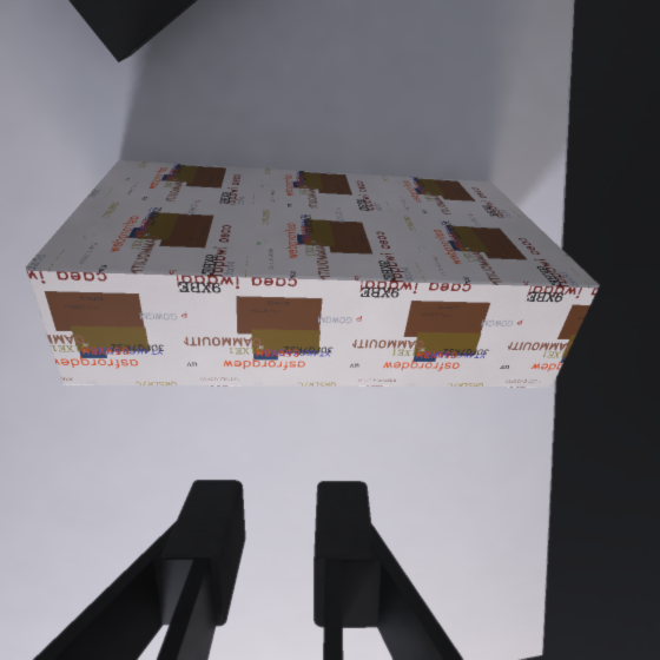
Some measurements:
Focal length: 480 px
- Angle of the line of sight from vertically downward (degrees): 36°
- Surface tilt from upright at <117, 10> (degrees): 90°
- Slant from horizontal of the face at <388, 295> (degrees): 0°
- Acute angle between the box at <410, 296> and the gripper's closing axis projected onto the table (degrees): 4°
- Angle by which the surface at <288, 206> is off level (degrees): 90°
